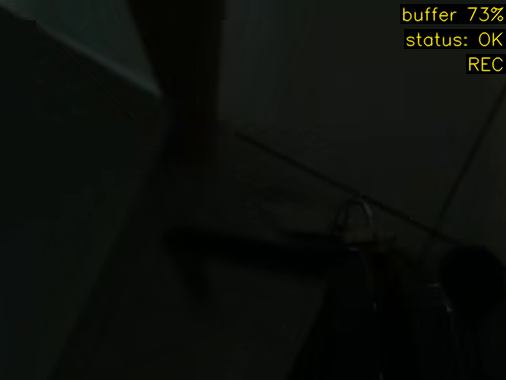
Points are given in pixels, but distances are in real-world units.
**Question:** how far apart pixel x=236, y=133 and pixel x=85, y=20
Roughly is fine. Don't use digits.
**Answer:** eight inches

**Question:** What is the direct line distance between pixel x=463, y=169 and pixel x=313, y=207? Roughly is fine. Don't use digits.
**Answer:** six inches

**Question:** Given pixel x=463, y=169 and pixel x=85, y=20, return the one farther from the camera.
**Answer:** pixel x=85, y=20

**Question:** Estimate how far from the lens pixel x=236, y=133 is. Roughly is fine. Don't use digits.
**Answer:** twenty-six inches

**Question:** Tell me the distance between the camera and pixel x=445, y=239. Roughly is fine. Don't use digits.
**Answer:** twenty-four inches

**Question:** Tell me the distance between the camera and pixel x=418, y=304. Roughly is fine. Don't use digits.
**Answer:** three inches

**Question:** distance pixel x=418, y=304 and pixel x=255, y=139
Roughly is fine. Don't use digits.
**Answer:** twenty-two inches

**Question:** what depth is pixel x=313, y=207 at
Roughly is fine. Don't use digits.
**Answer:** twenty-five inches

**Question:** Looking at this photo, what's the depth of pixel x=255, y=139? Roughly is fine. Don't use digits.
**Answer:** twenty-six inches

